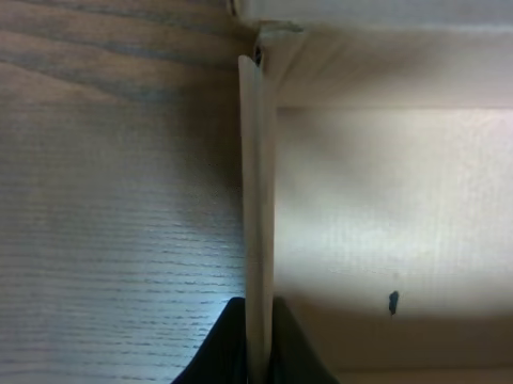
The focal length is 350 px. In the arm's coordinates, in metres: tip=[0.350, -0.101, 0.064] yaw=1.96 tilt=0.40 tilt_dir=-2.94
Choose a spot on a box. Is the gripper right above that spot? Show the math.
Box: pixel (417, 99)
Spot straight below the gripper: (240, 251)
Error right in the image ≈ 0.077 m
Error up in the image ≈ 0.072 m
Image right, in the arm's axes = (cos(yaw), sin(yaw)) = (cos(1.96), sin(1.96)) = (-0.379, 0.925)
Image up, in the arm's axes = (-sin(yaw), cos(yaw)) = (-0.925, -0.379)
Move = error right * image right + error up * image up = 0.077 * (-0.379, 0.925) + 0.072 * (-0.925, -0.379) = (-0.096, 0.044) m
Target = tip + move = (0.350, -0.101) + (-0.096, 0.044) = (0.254, -0.057) m
Distance to move = sqrt((-0.096)^2 + 0.044^2) = 0.106 m
Lined up (within 0.02 m)? 0.106 >= 0.02, so no
